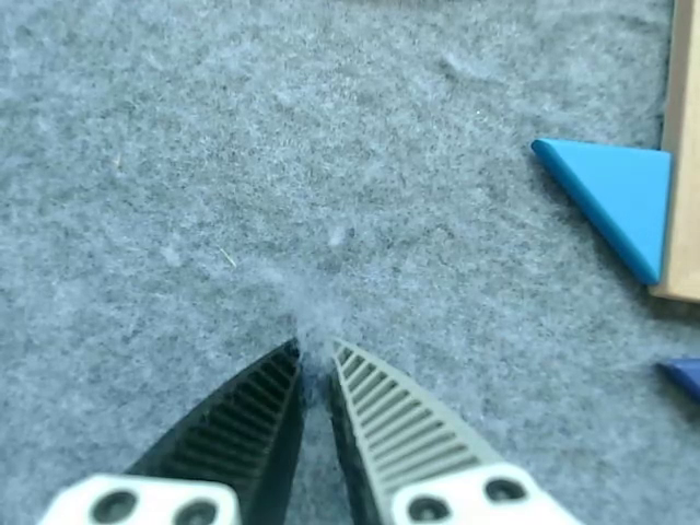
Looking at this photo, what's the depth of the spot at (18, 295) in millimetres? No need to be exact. 131 mm.
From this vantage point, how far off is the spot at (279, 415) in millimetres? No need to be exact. 100 mm.
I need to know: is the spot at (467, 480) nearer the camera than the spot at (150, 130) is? Yes.
